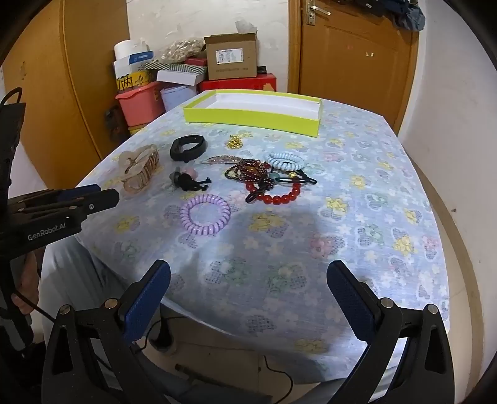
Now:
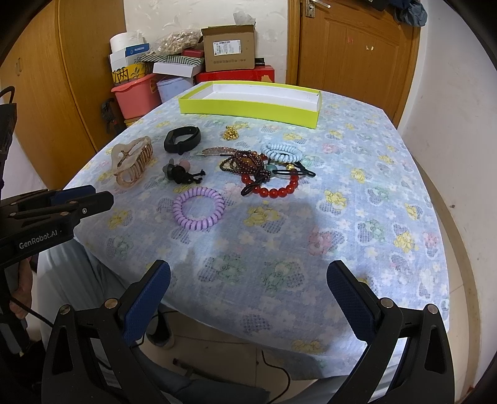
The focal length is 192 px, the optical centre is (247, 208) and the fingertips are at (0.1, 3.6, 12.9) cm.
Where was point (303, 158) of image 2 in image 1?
[305, 166]
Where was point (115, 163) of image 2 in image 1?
[122, 170]
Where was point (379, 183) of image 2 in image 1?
[378, 189]
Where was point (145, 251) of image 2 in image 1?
[152, 255]
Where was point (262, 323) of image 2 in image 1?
[266, 323]
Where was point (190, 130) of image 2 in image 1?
[195, 138]
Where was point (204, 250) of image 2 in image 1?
[210, 254]
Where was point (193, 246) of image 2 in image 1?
[200, 250]
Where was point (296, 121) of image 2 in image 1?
[298, 129]
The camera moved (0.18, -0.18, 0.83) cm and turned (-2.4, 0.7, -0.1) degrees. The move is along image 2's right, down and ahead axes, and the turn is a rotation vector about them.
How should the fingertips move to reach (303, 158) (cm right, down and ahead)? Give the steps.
Same point in image 1: (305, 166)
Lens distortion: small
Without the rotation = (305, 166) rotated by (2.4, -0.7, 0.1) degrees = (303, 158)
Shift in x = 303 - 303 = 0 px, too small to triangulate
Depth ≈ 23.7 cm
Right of the camera ≈ 7.3 cm
Down from the camera ≈ -6.5 cm
From the fingertips = (right, down, depth) - fingertips = (7.3, -6.5, 23.7) - (0.1, 3.6, 12.9) = (7.2, -10.1, 10.8) cm
Between the fingers? no
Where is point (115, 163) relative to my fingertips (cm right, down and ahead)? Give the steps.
Same point in image 1: (122, 170)
Lens distortion: too large to triangulate
Depth ≈ 19.4 cm
Right of the camera ≈ -16.6 cm
Down from the camera ≈ -5.6 cm
From the fingertips = (right, down, depth) - fingertips = (-16.6, -5.6, 19.4) - (0.1, 3.6, 12.9) = (-16.7, -9.2, 6.5) cm
Between the fingers? no
